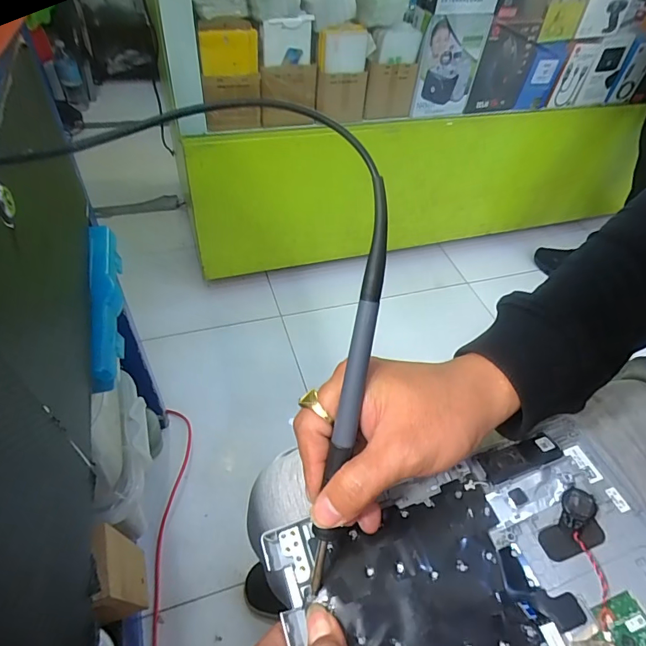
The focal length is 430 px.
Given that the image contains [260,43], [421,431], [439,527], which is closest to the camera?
[421,431]

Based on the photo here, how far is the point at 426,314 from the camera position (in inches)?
53.94

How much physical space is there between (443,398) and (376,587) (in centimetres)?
12.1

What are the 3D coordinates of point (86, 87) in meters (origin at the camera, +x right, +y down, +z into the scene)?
(-1.084, -1.079, 1.965)

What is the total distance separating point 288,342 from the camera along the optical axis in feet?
3.962

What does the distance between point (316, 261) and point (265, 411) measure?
1.628 ft

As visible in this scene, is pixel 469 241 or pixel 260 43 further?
pixel 469 241

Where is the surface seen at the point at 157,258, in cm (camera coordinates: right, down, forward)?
(-50.8, -19.8, 132.3)

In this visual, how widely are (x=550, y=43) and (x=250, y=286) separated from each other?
1.010 m

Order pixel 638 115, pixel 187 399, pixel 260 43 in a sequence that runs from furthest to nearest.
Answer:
pixel 638 115 > pixel 187 399 > pixel 260 43

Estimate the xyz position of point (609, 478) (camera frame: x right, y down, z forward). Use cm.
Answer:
(19.6, 10.6, 29.4)

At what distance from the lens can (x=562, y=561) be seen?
262 mm

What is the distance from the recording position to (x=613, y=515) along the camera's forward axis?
27.9cm

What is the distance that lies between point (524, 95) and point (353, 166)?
51.0 centimetres

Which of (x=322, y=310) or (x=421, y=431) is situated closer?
(x=421, y=431)

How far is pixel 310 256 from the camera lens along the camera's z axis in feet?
4.198

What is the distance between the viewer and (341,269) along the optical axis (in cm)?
131.9

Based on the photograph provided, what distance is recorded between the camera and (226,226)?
3.703 ft

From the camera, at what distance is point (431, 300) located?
1.353 metres

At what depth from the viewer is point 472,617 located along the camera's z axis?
24.5cm

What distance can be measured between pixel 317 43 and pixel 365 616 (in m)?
0.961

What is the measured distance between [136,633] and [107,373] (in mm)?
578
